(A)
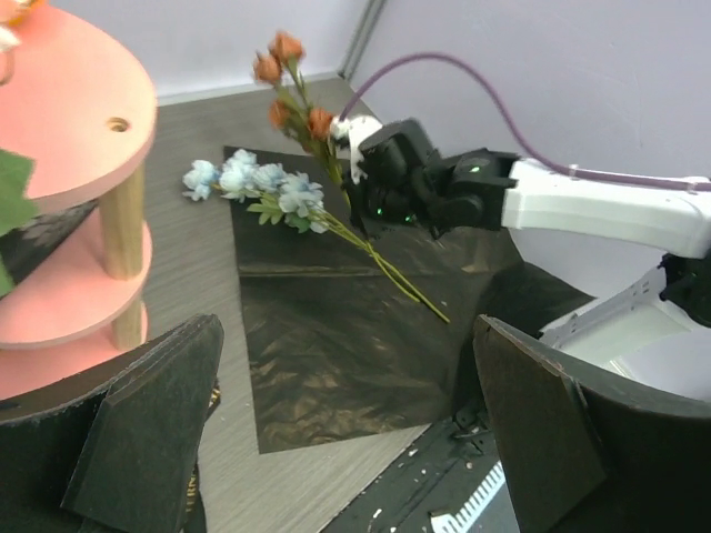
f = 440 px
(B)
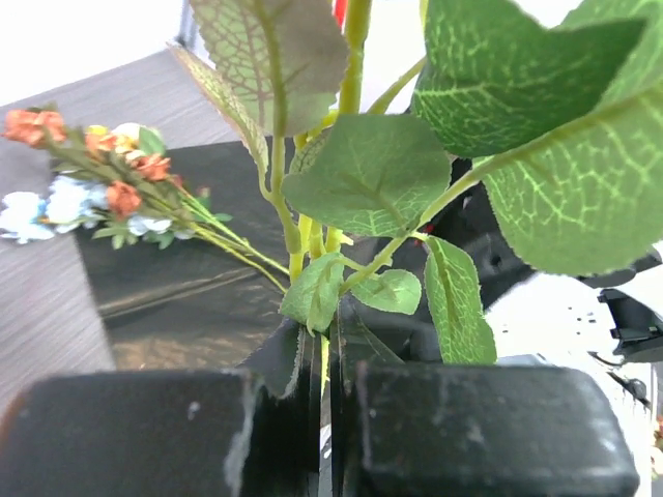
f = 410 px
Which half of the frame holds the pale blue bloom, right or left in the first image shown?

left

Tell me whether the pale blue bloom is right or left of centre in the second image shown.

left

